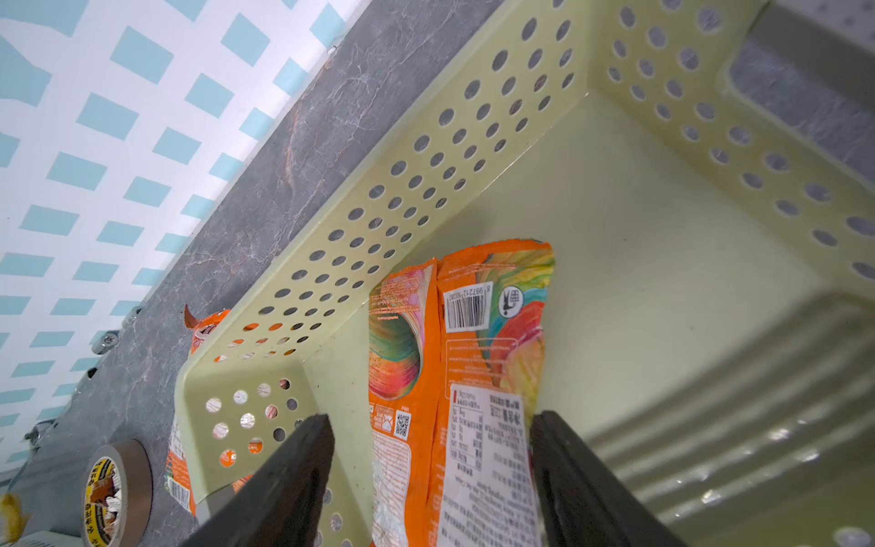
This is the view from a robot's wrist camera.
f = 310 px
1. Would shoving the pale yellow-green basket at pixel [584, 135] leftward bring it closer to the middle of the picture?
a) yes
b) no
a)
2. Suppose two copies of the pale yellow-green basket at pixel [584, 135] slid sideways at the same speed in opposite directions. Which way, right or left, is the one that exits the photo first going?
a) left
b) right
b)
